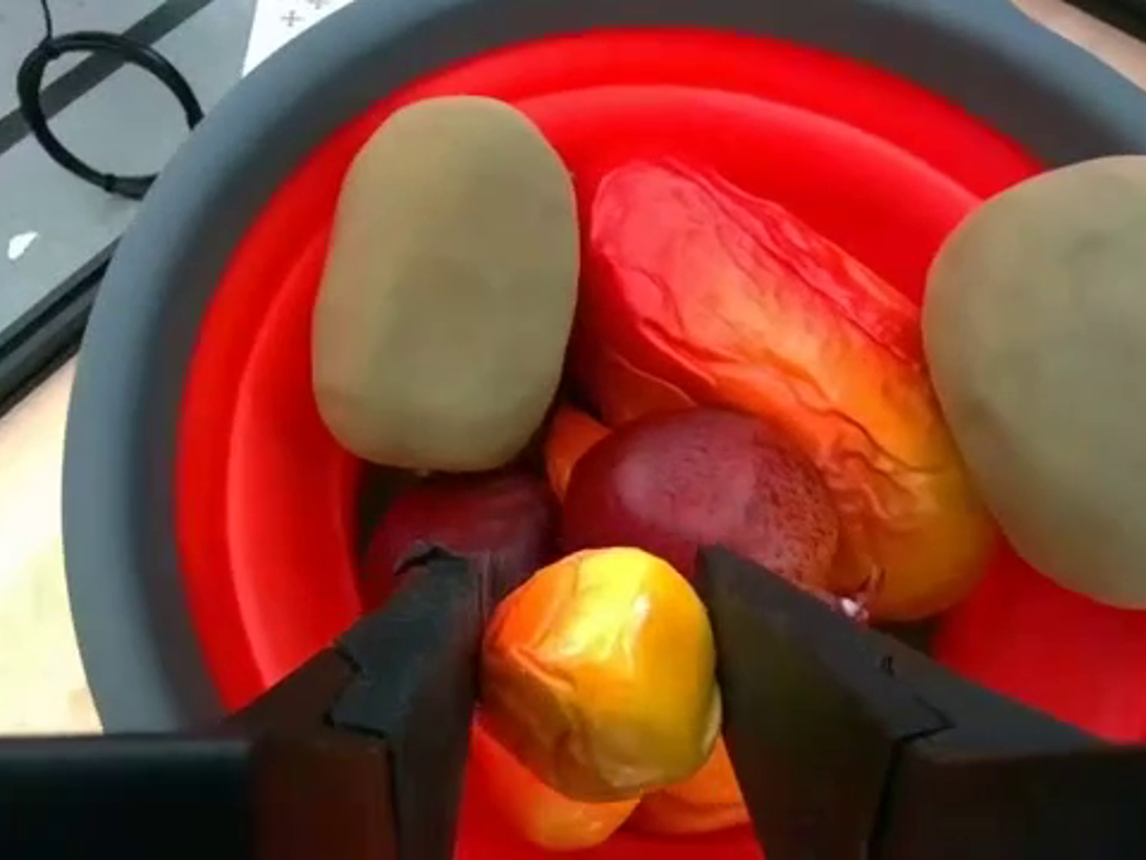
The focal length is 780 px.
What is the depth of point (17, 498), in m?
0.33
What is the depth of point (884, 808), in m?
0.06
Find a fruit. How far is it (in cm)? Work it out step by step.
Position in the image: (445, 302)
Edge pixels: (410, 468), (489, 101)
Size in pixels = sqrt((489 - 410)^2 + (468 - 101)^2) = 375 px
Actual size ≈ 6.5 cm
Depth = focal length * actual size / size in pixels = 780 * 6.5 / 375 = 13.5 cm
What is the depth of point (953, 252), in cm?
13.0
